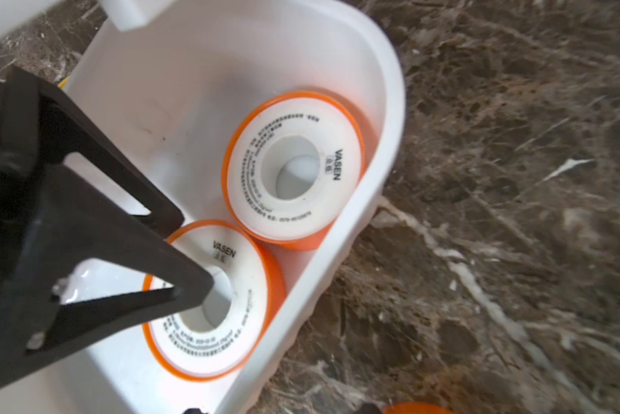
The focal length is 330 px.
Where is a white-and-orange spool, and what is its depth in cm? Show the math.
Location: (203, 341)
Opposite edges: (167, 370), (246, 234)
Apparent size = sqrt((246 - 167)**2 + (370 - 234)**2) = 157 px
True size ~ 7.2 cm
Distance from the camera = focal length * true size / apparent size = 330 * 7.2 / 157 = 15.1 cm
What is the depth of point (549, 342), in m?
0.132
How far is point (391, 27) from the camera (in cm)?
18.6
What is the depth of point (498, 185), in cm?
15.1
